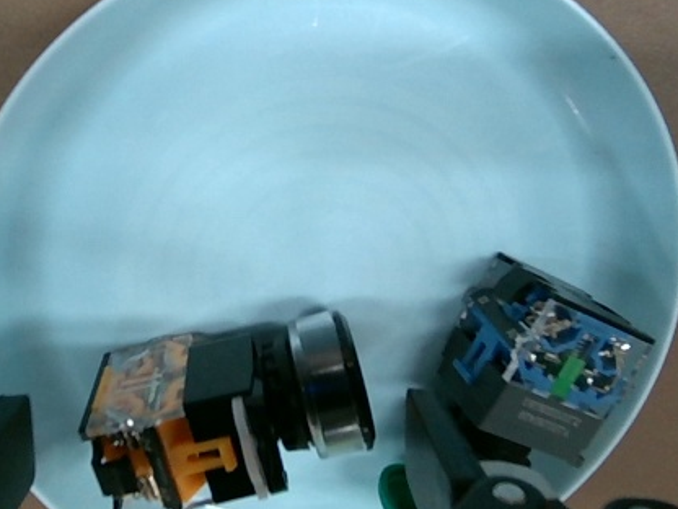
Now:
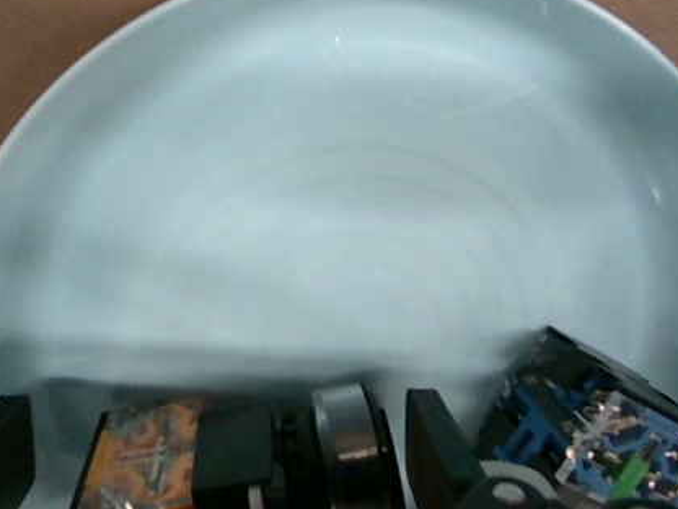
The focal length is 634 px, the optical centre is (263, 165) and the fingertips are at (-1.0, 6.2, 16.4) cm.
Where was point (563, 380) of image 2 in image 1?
[508, 296]
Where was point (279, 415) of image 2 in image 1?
[259, 341]
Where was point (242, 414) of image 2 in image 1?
[226, 343]
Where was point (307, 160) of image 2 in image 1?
[267, 116]
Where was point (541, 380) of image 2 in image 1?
[492, 299]
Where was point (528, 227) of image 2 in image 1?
[473, 164]
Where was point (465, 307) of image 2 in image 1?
[422, 240]
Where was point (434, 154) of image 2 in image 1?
[383, 103]
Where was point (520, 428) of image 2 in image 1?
[475, 342]
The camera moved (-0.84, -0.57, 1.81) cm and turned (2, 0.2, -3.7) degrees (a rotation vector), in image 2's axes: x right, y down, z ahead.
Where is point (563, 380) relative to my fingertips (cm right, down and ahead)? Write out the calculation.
In image 1: (508, 296)
Lens distortion: small
Without the rotation = (508, 296) rotated by (-2, -0.2, 3.7) degrees = (498, 335)
Parallax in x = 498 - 563 = -65 px
Pixels from centre = 498 - 263 = 235 px
Depth = (focal length · move right - pixels from centre · move ahead) / parallax = (634 · (-0.84) - 235 · 1.81) / (-65) = (-532.56 - 425.35) / (-65) = -957.91 / (-65) = 14.7 cm
Right of the camera = (x - centre x) · depth / focal length = (563 - 263) · 14.7 / 634 = 7.0 cm
Down from the camera = (y - centre y) · depth / focal length = (380 - 165) · 14.7 / 634 = 5.0 cm
From the fingertips = (right, down, depth) - fingertips = (7.0, 5.0, 14.7) - (-1.0, 6.2, 16.4) = (8.0, -1.2, -1.7) cm
Would closing now pinch that exact spot? no
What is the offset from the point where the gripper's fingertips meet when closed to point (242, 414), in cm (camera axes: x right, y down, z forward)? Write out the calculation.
In image 1: (226, 343)
Lens distortion: small
Without the rotation = (226, 343) rotated by (-2, -0.2, 3.7) degrees = (211, 364)
Parallax in y = 364 - 414 = -50 px
Pixels from centre = 364 - 165 = 199 px
Depth = (focal length · move down - pixels from centre · move ahead) / parallax = (634 · (-0.57) - 199 · 1.81) / (-50) = (-361.38 - 360.19) / (-50) = -721.57 / (-50) = 14.4 cm
Right of the camera = (x - centre x) · depth / focal length = (242 - 263) · 14.4 / 634 = -0.5 cm
Down from the camera = (y - centre y) · depth / focal length = (414 - 165) · 14.4 / 634 = 5.7 cm
From the fingertips = (right, down, depth) - fingertips = (-0.5, 5.7, 14.4) - (-1.0, 6.2, 16.4) = (0.5, -0.5, -2.0) cm
Would closing now pinch that exact spot? yes
